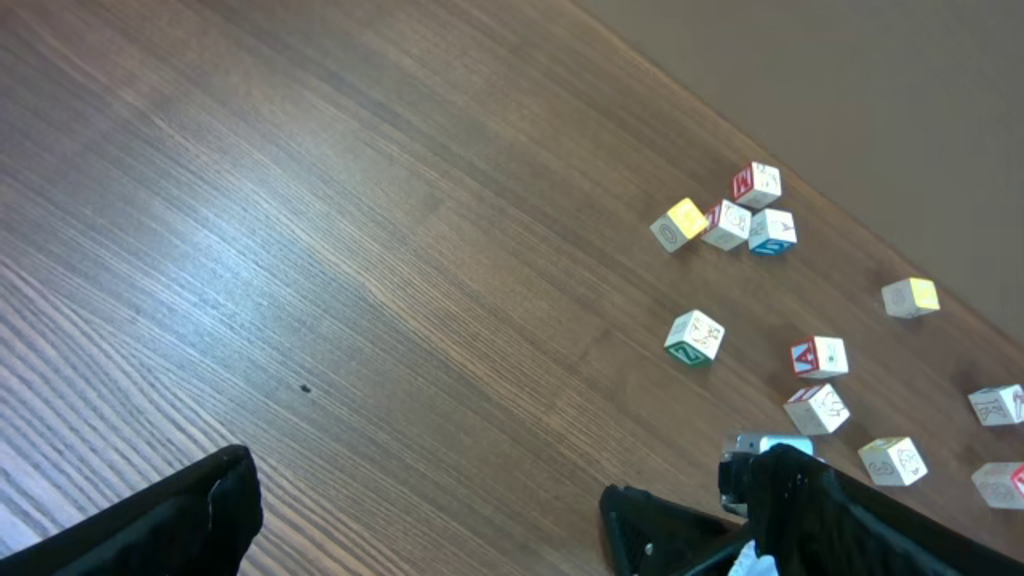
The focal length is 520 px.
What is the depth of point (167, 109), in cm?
38.0
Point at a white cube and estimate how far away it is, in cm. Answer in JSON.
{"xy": [890, 456], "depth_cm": 41.7}
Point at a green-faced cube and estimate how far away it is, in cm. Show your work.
Location: (698, 333)
Edge pixels: (683, 361), (706, 315)
Apparent span = sqrt((706 - 683)^2 + (361 - 315)^2) = 51 px
Physical span: about 4.1 cm
Depth = focal length * physical span / apparent span = 520 * 4.1 / 51 = 41.8 cm
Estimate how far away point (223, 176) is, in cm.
37.4
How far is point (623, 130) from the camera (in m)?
0.497
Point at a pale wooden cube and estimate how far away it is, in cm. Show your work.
Location: (908, 295)
Edge pixels: (906, 279), (915, 316)
Apparent span = sqrt((915 - 906)^2 + (316 - 279)^2) = 38 px
Physical span: about 3.7 cm
Depth = focal length * physical span / apparent span = 520 * 3.7 / 38 = 50.6 cm
